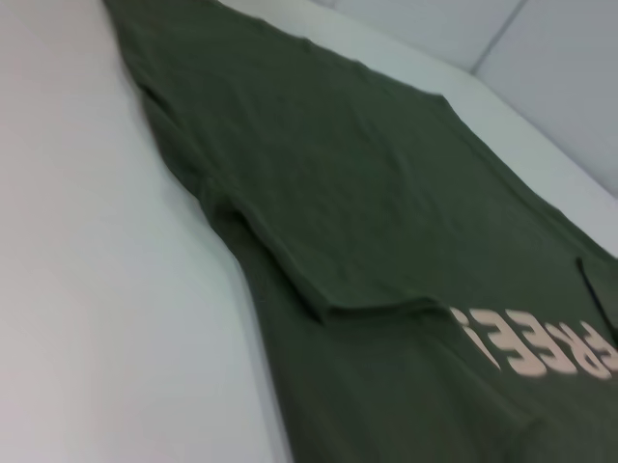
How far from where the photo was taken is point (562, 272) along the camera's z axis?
0.533 meters

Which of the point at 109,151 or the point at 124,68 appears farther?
the point at 124,68

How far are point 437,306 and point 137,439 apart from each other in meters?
0.205

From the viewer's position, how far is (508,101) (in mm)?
1176

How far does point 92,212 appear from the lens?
0.891 ft

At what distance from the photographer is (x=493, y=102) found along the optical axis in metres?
1.110

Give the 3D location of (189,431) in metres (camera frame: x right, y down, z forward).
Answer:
(-0.039, 0.068, 0.205)

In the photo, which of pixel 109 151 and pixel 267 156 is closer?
pixel 109 151

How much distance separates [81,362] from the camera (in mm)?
205

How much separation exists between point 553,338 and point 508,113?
0.772m

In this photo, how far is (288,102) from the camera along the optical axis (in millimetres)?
528

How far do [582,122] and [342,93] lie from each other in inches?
23.91

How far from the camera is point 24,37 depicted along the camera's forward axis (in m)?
0.377

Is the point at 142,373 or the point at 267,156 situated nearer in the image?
the point at 142,373

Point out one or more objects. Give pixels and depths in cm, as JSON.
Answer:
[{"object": "shirt", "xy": [386, 222], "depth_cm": 42.7}]

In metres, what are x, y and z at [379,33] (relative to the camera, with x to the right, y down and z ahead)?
(0.140, -0.368, 1.077)

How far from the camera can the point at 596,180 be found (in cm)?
100.6

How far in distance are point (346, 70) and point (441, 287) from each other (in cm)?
41.6
